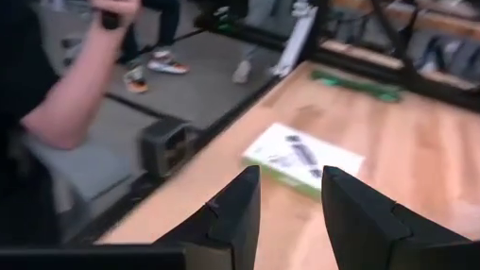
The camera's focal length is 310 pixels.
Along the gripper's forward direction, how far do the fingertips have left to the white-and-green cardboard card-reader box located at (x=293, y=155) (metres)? 0.216
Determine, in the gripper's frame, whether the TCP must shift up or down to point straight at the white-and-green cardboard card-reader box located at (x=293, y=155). down
